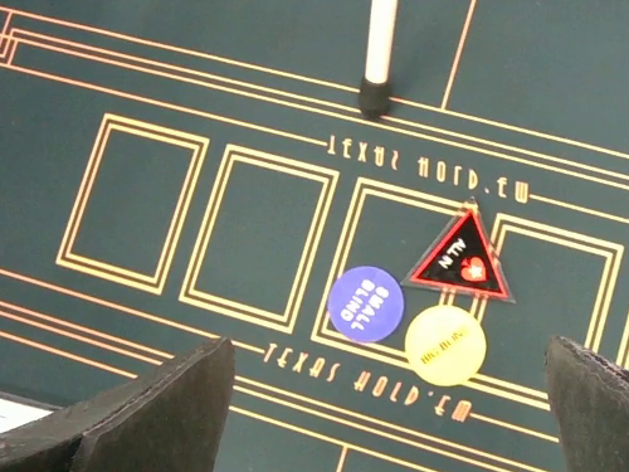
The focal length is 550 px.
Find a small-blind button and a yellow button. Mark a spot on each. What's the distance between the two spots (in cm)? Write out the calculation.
Small-blind button: at (366, 303), depth ≈ 34.0 cm
Yellow button: at (445, 345), depth ≈ 33.3 cm
Gap in the image plane ≈ 5.4 cm
Depth gap = 34.0 - 33.3 = 0.7 cm
Total distance = √(gap in the image plane² + depth gap²) = √(5.4² + 0.7²) = 5.4 cm
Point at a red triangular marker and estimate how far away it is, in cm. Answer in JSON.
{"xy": [462, 263], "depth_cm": 33.4}
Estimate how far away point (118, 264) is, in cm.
36.0
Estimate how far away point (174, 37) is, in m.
0.373
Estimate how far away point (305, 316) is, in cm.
34.5
